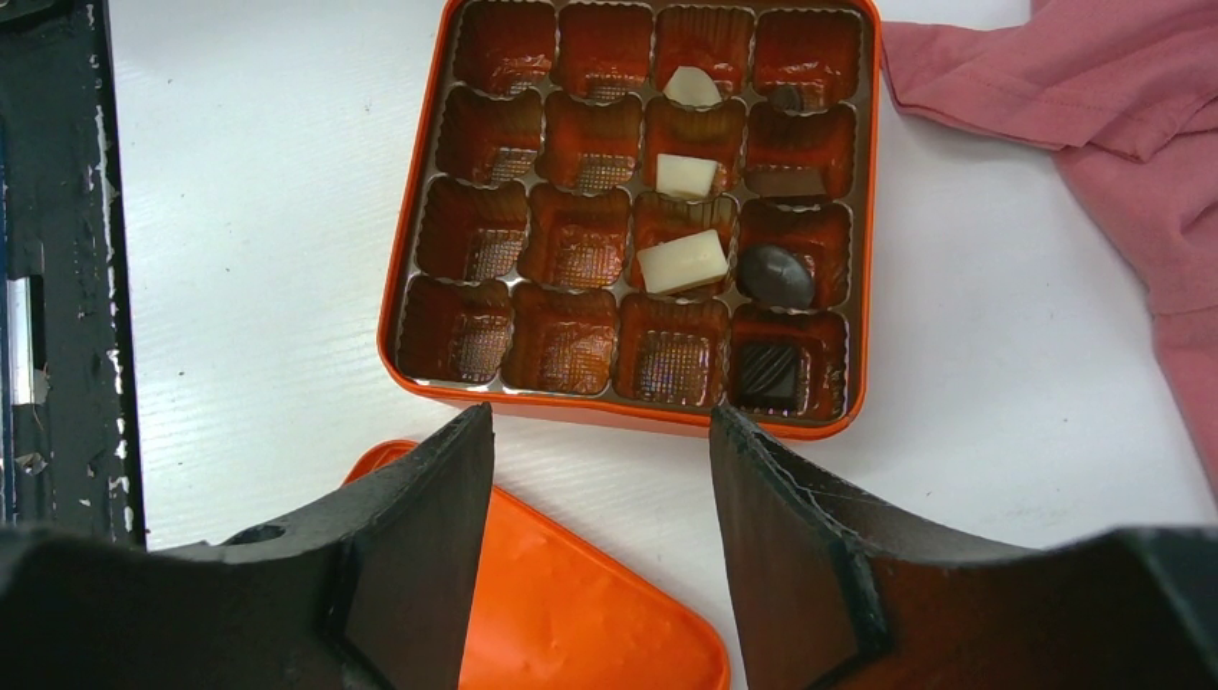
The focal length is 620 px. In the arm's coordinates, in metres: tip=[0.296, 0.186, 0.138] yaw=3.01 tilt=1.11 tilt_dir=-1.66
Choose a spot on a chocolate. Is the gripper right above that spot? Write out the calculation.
Chocolate: pixel (776, 281)
Spot straight below the gripper: (627, 447)
Error right in the picture ≈ 0.064 m
Error up in the picture ≈ 0.069 m
Picture right, in the arm's axes = (cos(yaw), sin(yaw)) = (cos(3.01), sin(3.01)) = (-0.991, 0.131)
Picture up, in the arm's axes = (-sin(yaw), cos(yaw)) = (-0.131, -0.991)
Move = error right · picture right + error up · picture up = 0.064 · (-0.991, 0.131) + 0.069 · (-0.131, -0.991) = (-0.072, -0.060) m
New position = tip + move = (0.296, 0.186) + (-0.072, -0.060) = (0.224, 0.126) m
Length of the move = √((-0.072)² + (-0.060)²) = 0.094 m
Lined up (within 0.02 m)? 0.094 ≥ 0.02, so no
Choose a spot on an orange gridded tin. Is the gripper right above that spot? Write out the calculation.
Orange gridded tin: pixel (526, 322)
Spot straight below the gripper: (627, 447)
Error right in the picture ≈ -0.041 m
Error up in the picture ≈ 0.051 m
Picture right, in the arm's axes = (cos(yaw), sin(yaw)) = (cos(3.01), sin(3.01)) = (-0.991, 0.131)
Picture up, in the arm's axes = (-sin(yaw), cos(yaw)) = (-0.131, -0.991)
Move = error right · picture right + error up · picture up = -0.041 · (-0.991, 0.131) + 0.051 · (-0.131, -0.991) = (0.034, -0.056) m
New position = tip + move = (0.296, 0.186) + (0.034, -0.056) = (0.330, 0.130) m
Length of the move = √(0.034² + (-0.056)²) = 0.066 m
Lined up (within 0.02 m)? 0.066 ≥ 0.02, so no
